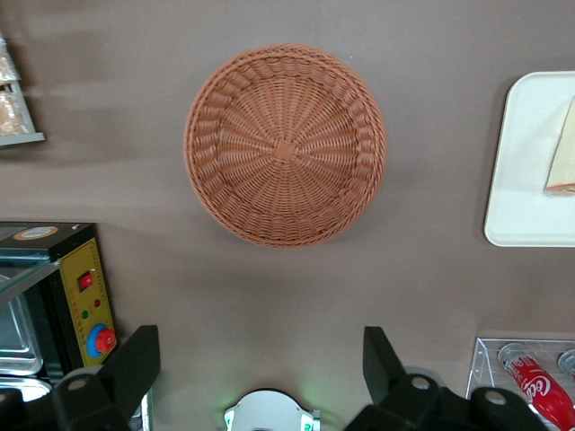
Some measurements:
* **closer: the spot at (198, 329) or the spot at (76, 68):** the spot at (76, 68)
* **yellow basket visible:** no
